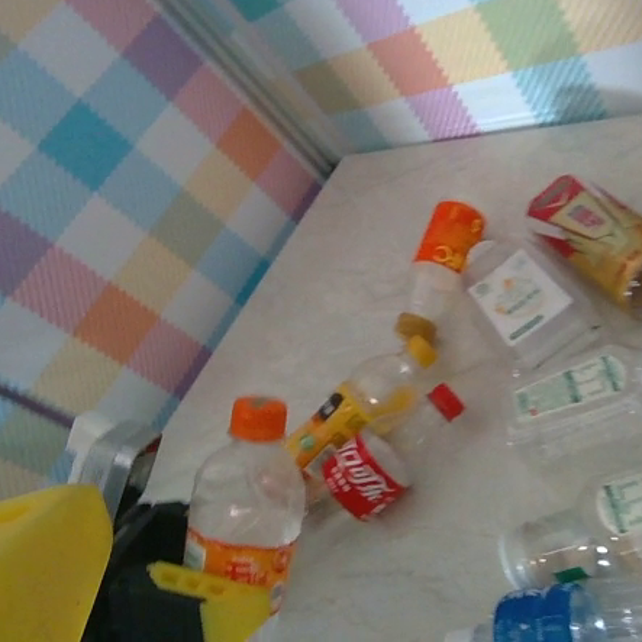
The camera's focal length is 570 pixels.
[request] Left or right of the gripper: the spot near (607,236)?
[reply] Right.
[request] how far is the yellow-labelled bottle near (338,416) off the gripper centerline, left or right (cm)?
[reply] 4.2 centimeters to the left.
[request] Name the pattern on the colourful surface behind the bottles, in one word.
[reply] Checked
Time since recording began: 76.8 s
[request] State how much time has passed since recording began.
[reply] 76.8 seconds
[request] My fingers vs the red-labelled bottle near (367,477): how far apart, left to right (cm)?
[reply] 1.4 centimeters to the left.
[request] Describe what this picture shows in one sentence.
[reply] Several plastic bottles and a red and yellow package lie on a pale surface next to colourful checked panels, with yellow gripper parts at the lower left.
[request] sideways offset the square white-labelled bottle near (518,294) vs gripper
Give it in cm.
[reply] 11.0 centimeters to the right.
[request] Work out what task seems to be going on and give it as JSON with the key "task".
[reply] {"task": "picking up empty plastic bottles"}
